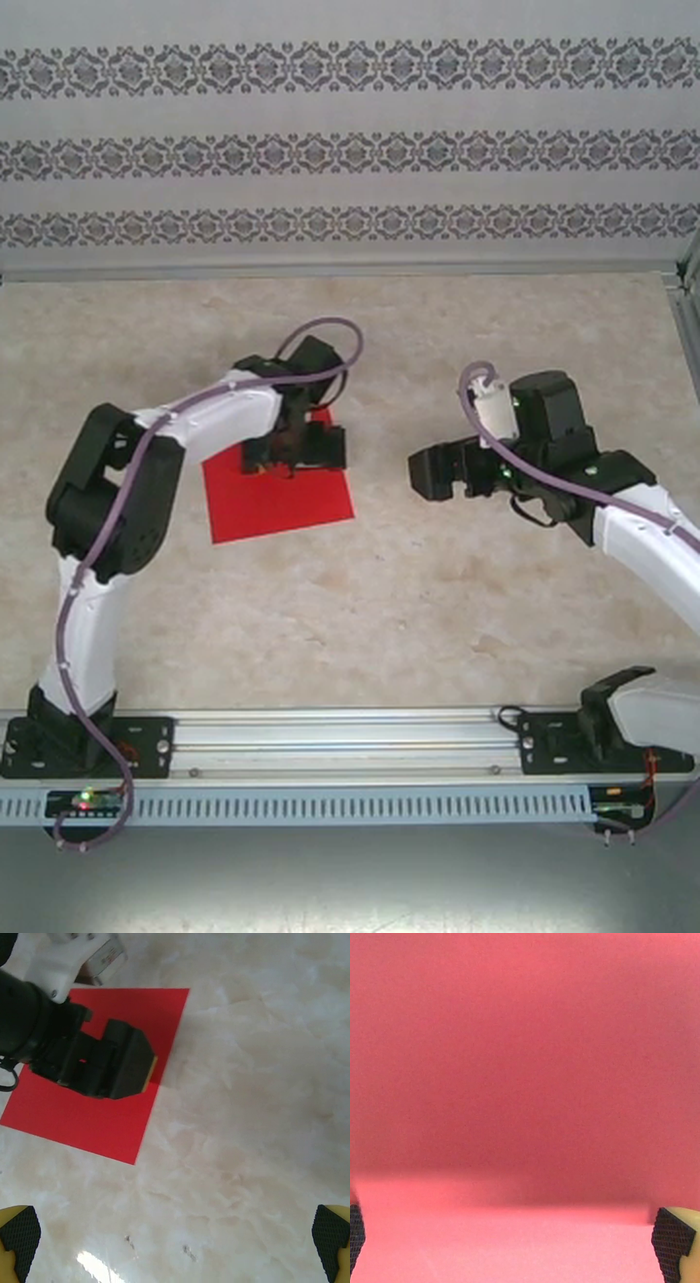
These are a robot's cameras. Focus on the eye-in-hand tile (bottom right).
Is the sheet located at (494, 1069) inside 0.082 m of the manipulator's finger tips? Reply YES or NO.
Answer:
YES
